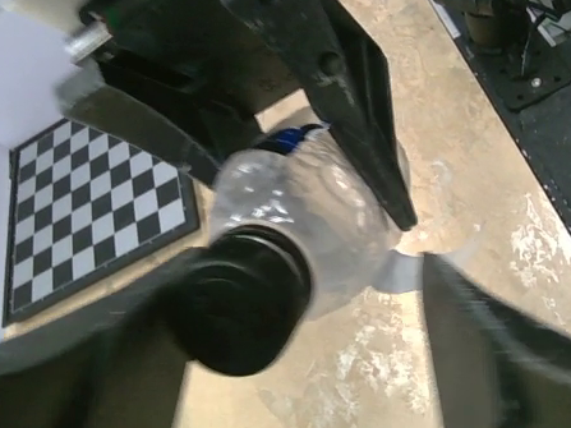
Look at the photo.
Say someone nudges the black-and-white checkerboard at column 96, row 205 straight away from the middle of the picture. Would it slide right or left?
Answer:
left
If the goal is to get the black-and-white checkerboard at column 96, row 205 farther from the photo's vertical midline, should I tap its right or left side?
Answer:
right
